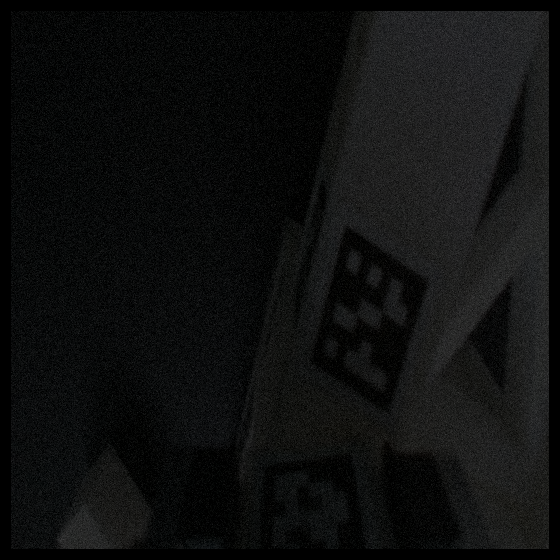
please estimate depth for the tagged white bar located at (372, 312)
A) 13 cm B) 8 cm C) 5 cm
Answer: B)
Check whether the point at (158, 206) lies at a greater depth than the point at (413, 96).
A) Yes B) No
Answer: A)
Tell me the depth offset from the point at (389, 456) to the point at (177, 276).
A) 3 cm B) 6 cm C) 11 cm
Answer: C)
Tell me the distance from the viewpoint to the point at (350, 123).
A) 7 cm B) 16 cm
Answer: A)
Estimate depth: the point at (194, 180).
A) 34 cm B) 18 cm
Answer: B)
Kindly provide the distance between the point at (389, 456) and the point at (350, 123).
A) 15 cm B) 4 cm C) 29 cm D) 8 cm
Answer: B)
